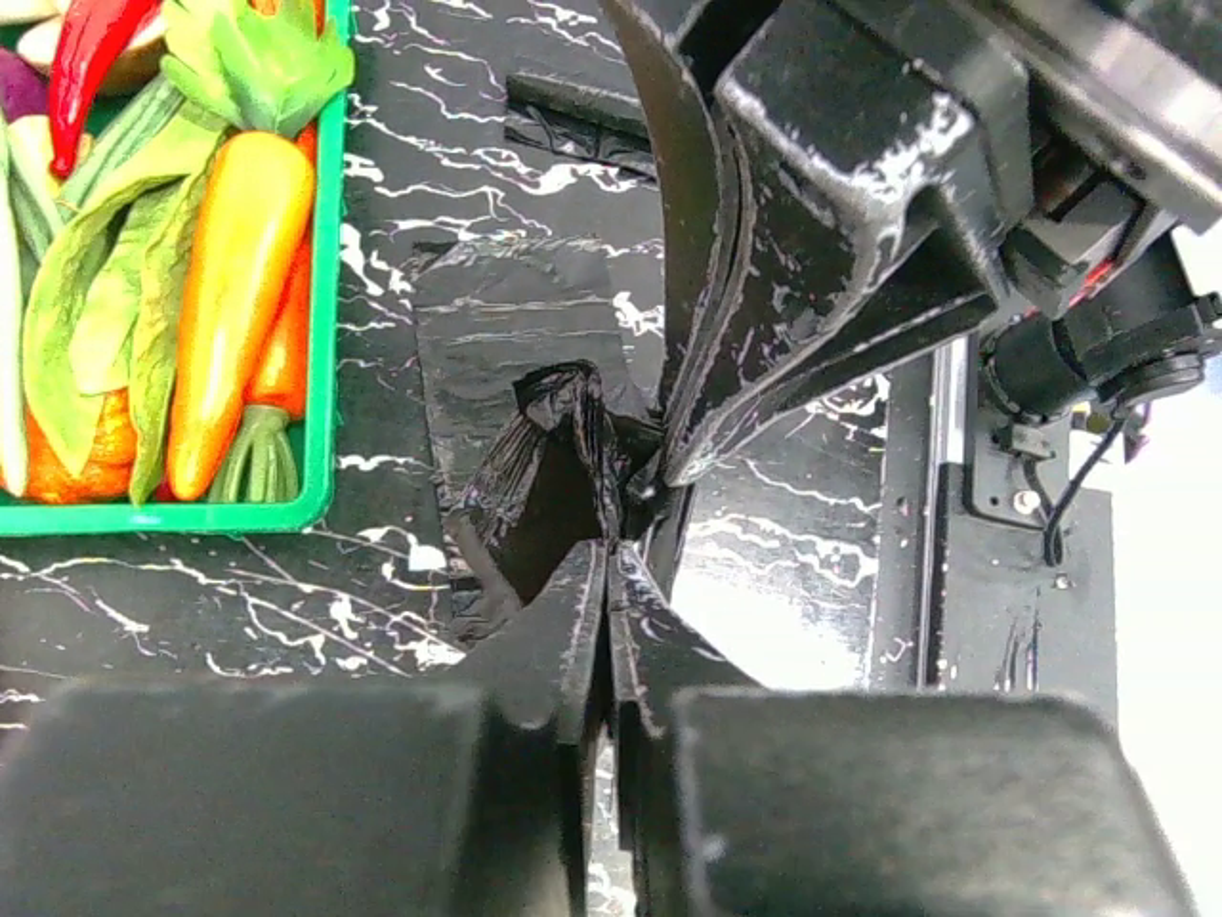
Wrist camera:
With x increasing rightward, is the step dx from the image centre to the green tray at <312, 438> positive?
no
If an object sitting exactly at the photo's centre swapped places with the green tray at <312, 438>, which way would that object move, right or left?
left
